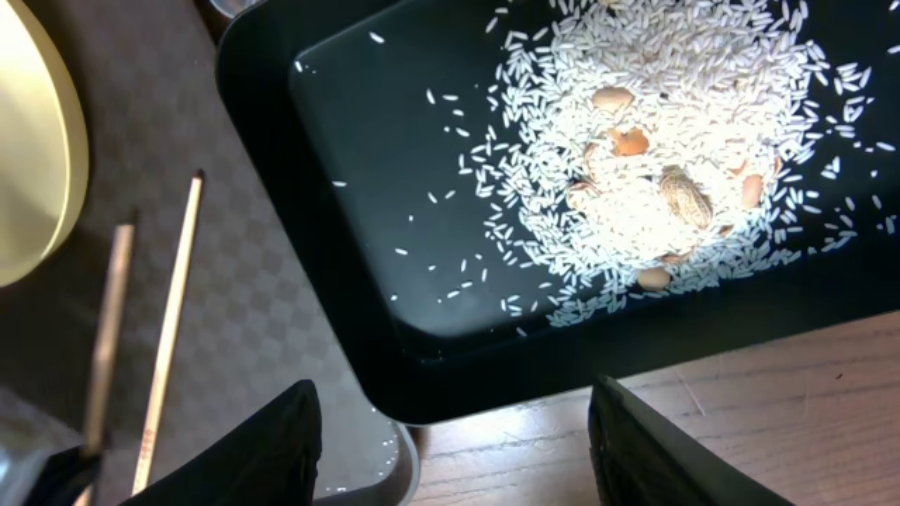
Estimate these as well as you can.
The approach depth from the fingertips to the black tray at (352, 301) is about 116 millimetres.
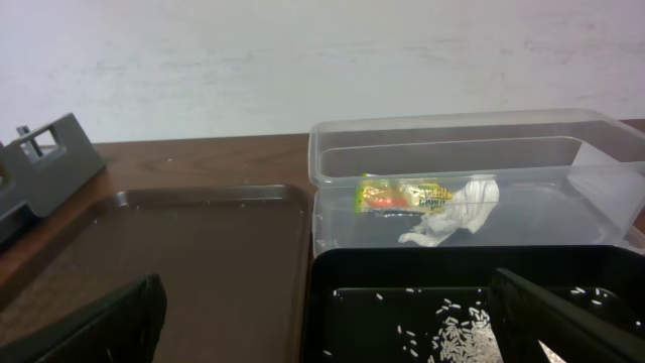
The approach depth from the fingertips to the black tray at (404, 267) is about 161 millimetres.
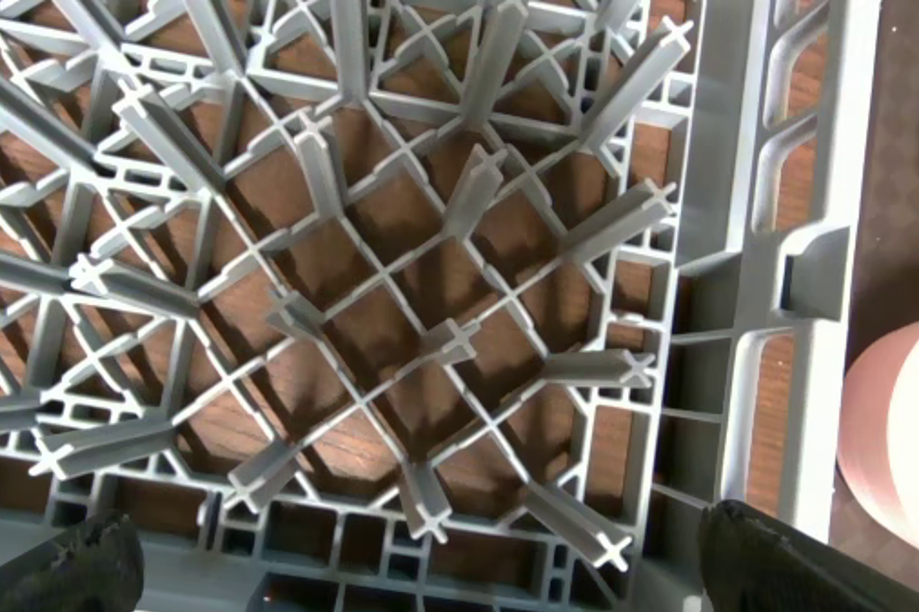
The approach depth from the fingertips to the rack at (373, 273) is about 177 millimetres.
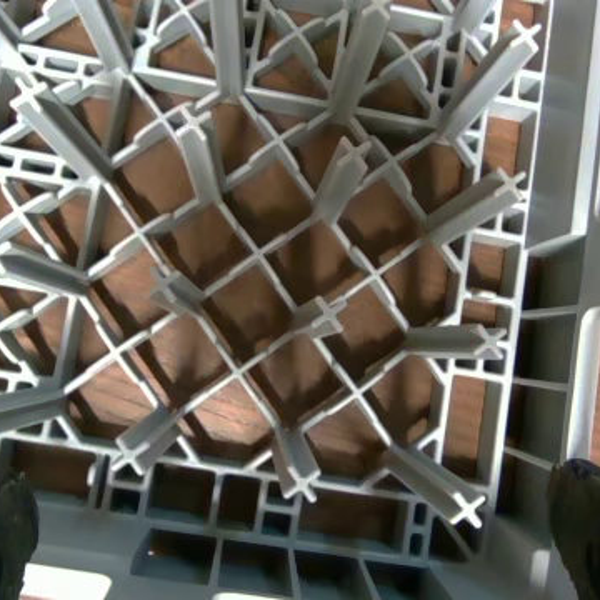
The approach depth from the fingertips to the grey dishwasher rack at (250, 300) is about 165 millimetres.
